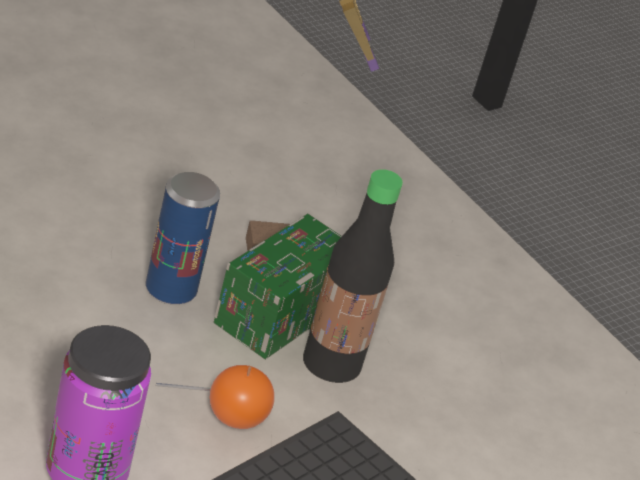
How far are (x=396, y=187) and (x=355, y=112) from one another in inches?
19.78

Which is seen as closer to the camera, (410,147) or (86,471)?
(86,471)

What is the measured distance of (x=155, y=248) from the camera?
191.9cm

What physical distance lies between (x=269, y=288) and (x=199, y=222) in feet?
0.30

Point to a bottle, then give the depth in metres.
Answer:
[354, 286], 1.835 metres

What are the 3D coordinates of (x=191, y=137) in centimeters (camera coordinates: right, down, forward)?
(-14.3, -11.4, 217.2)

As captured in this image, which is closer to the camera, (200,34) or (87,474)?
(87,474)

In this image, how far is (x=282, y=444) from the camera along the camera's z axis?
1811mm

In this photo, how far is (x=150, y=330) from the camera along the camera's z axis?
191.3cm

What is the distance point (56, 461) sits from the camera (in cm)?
171.1

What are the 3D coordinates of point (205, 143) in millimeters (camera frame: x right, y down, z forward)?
(-127, -107, 2169)

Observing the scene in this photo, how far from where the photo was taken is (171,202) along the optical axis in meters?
1.87

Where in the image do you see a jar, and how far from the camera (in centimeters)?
(99, 405), 165.0 centimeters

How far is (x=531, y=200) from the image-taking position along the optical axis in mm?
3420

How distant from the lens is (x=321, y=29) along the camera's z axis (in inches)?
145.72

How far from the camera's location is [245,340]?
192.1 centimetres

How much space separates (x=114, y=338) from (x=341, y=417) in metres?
0.28

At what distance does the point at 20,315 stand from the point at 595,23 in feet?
7.46

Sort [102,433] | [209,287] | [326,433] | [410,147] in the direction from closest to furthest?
[102,433]
[326,433]
[209,287]
[410,147]
